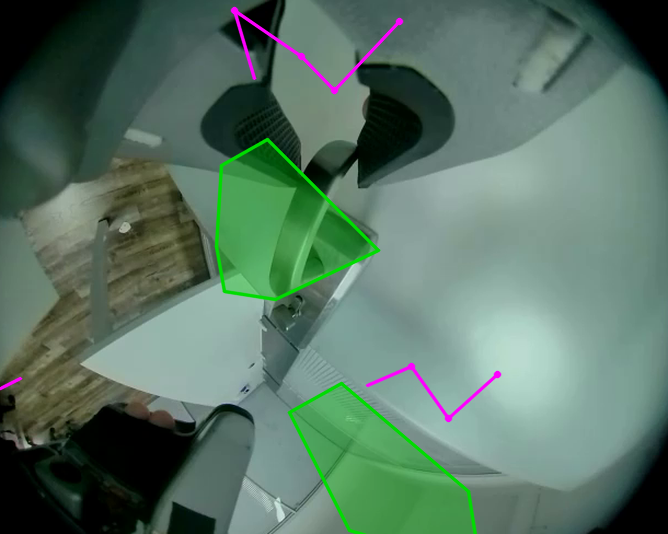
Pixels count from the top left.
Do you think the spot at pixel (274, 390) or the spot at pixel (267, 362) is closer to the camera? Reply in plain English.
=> The spot at pixel (267, 362) is nearer the lens.
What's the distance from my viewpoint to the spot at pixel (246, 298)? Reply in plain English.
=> The depth is 0.531 m.
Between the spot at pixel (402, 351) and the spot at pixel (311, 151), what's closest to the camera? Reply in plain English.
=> The nearer one is the spot at pixel (311, 151).
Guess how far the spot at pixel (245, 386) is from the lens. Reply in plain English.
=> Depth: 1.261 m.
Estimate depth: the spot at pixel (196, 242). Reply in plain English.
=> Estimated at 0.877 m.
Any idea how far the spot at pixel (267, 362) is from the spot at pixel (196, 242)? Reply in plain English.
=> Best guess: 0.936 m.
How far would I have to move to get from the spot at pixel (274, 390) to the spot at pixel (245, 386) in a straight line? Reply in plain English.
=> It's about 0.532 m.
